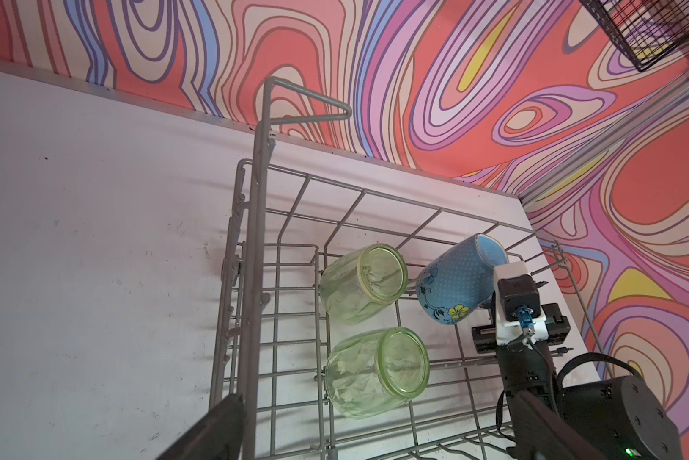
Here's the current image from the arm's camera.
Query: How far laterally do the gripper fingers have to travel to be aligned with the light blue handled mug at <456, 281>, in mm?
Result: 97 millimetres right
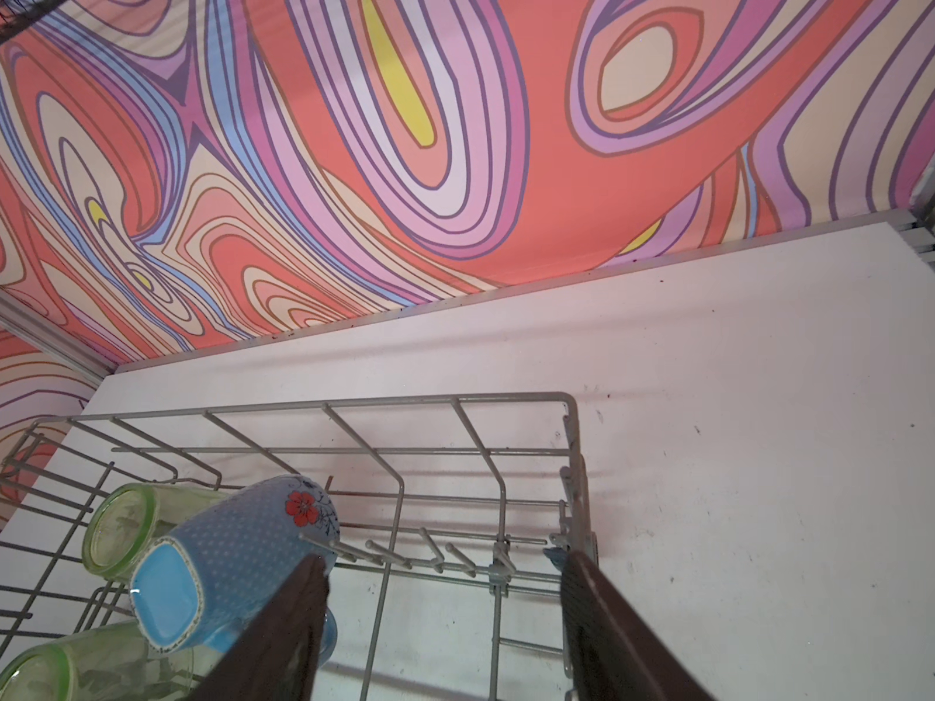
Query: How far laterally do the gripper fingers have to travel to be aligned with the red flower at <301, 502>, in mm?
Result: 90 millimetres left
